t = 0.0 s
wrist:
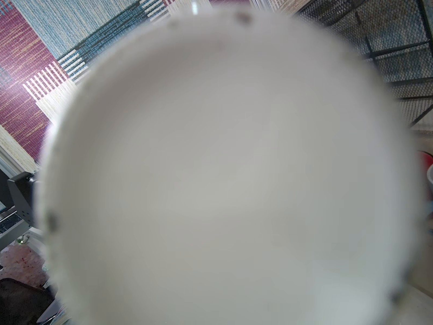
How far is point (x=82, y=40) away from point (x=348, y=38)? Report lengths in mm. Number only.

776

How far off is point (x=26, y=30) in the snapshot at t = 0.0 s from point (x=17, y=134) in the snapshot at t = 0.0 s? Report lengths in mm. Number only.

313

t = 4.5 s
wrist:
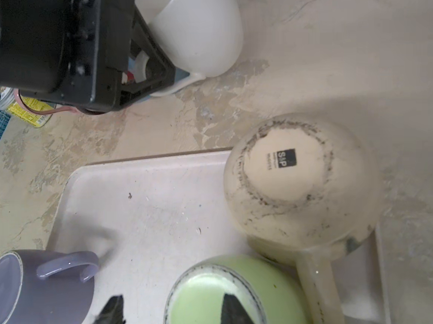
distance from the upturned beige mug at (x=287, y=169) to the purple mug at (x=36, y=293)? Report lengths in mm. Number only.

254

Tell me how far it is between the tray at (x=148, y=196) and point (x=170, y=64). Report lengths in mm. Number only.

155

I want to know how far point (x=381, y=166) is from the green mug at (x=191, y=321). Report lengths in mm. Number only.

191

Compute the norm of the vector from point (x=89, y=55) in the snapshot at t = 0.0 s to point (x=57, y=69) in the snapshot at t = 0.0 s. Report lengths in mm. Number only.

111

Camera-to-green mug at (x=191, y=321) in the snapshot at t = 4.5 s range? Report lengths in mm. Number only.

131

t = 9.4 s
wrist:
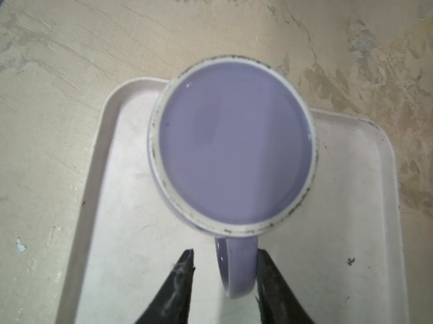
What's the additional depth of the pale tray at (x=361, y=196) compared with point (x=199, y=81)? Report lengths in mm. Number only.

95

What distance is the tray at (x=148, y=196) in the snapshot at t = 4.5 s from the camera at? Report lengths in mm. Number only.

302

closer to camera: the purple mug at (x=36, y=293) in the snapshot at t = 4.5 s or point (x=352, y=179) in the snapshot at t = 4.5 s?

point (x=352, y=179) in the snapshot at t = 4.5 s

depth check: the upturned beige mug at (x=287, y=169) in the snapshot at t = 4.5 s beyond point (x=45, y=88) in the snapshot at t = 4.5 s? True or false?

true

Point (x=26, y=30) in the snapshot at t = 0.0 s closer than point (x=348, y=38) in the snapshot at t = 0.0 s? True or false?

false

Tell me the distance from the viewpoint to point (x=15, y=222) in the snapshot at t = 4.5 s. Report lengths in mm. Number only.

394

